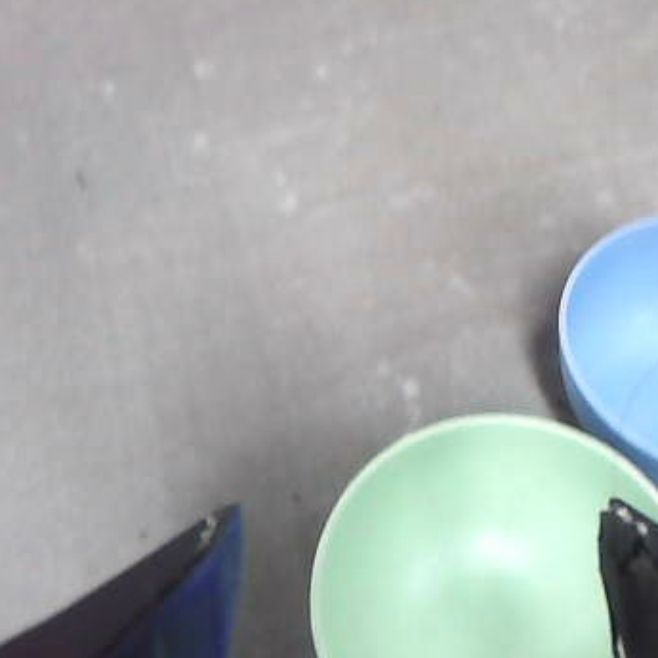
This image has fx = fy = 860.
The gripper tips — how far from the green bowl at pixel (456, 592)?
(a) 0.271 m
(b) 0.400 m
(a)
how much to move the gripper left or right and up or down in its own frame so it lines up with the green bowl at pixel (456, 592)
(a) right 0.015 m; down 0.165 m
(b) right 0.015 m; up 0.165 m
(a)
